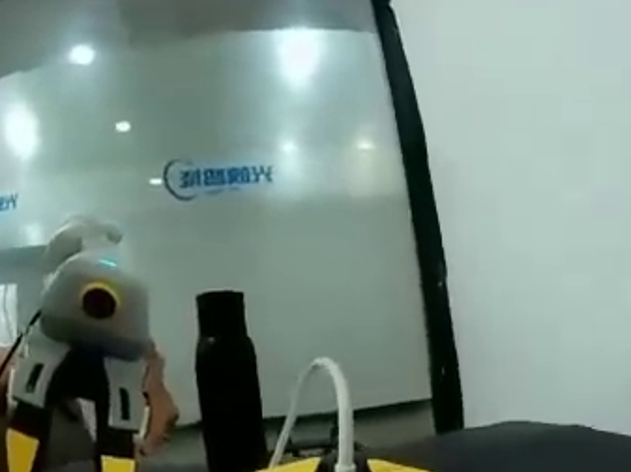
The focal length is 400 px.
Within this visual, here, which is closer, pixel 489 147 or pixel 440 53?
pixel 489 147

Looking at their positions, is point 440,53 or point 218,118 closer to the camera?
point 440,53

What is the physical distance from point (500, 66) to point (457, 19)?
196mm

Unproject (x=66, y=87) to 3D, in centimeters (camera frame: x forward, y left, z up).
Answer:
(88.6, 69.2, 42.7)

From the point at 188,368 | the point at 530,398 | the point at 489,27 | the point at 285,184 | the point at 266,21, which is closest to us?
the point at 530,398

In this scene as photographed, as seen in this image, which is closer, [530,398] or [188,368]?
[530,398]

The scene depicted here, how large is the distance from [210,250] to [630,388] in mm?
764

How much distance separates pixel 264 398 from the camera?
744mm

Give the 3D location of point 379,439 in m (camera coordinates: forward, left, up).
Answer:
(0.734, -0.127, -0.418)

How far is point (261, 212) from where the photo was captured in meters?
0.841

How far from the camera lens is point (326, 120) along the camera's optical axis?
0.921 m

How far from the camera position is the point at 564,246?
0.434 meters

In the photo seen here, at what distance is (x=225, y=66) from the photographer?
940 millimetres

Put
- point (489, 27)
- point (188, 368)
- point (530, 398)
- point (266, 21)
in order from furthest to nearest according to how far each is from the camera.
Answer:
point (266, 21)
point (188, 368)
point (489, 27)
point (530, 398)

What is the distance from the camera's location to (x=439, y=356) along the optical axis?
77.1 cm

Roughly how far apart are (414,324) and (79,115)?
3.195 feet

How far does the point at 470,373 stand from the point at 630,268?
0.432m

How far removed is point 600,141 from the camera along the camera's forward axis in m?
0.356

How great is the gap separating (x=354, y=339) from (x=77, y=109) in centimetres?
90.2

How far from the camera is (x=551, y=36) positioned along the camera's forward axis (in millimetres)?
412

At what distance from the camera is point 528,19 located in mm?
451

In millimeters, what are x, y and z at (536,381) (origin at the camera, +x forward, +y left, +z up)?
(482, -319, -206)

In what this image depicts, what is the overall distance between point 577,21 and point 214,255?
0.757 metres
